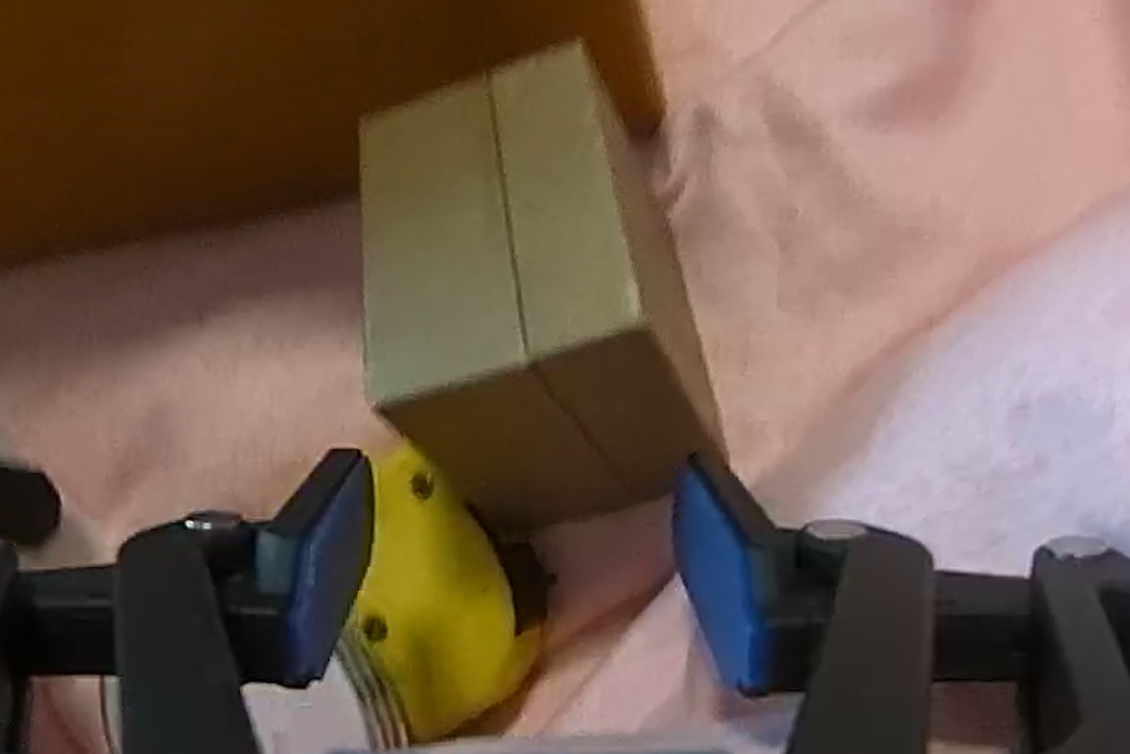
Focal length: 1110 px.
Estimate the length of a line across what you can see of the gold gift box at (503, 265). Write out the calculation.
Actual size ≈ 8.0 cm
Edges: (455, 85), (571, 516)
Size in the image = √((571 − 455)² + (516 − 85)²) = 446 px
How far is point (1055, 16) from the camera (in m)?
0.223
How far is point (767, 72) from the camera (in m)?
0.224
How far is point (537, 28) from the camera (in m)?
0.215
